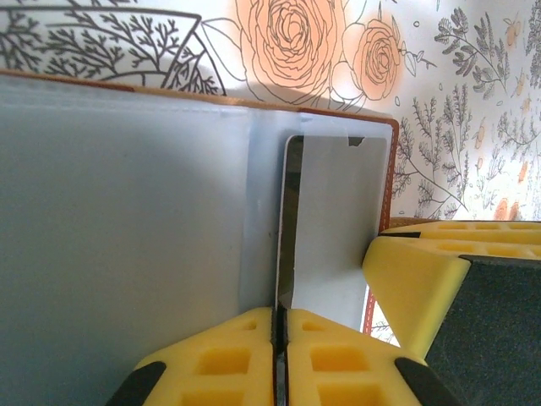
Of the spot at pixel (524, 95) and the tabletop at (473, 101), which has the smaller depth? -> tabletop at (473, 101)
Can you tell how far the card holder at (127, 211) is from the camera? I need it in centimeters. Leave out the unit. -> 6.2
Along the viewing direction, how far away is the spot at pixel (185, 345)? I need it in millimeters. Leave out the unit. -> 70
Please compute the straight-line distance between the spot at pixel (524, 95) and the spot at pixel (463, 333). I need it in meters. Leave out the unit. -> 0.232
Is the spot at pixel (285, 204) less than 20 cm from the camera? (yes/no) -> yes
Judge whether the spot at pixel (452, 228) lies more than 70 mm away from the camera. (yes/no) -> yes
